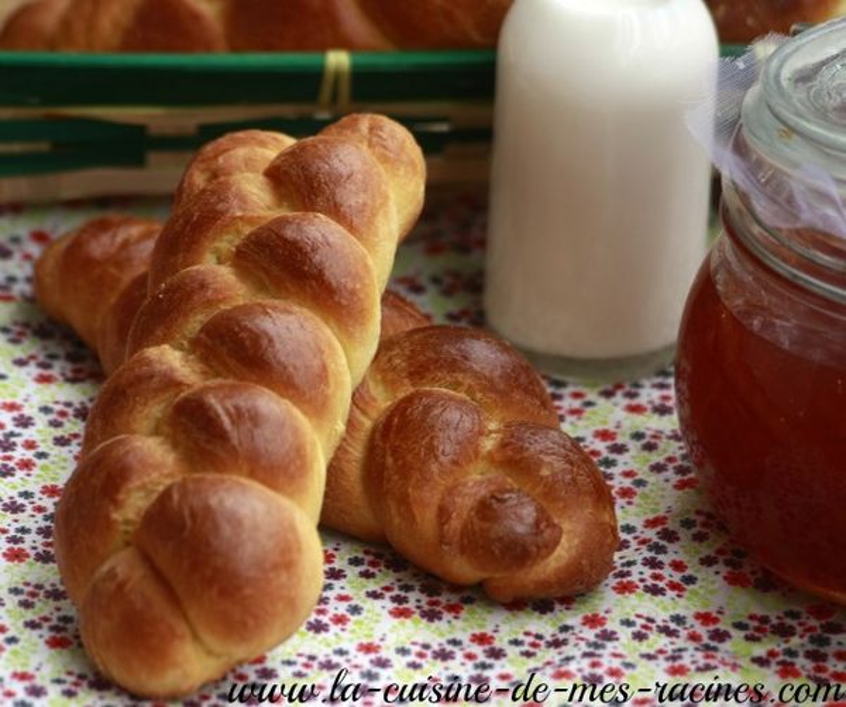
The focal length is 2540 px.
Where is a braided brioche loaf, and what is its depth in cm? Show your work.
Pixel: (233, 404)
Endpoints: (131, 687), (351, 116)
Apparent size = √((351 − 131)² + (687 − 116)²) = 612 px
True size ≈ 14.5 cm
Distance from the camera = focal length × true size / apparent size = 2540 × 14.5 / 612 = 60.2 cm
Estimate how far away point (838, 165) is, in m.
0.590
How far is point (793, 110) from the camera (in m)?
0.602
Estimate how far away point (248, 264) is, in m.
0.633
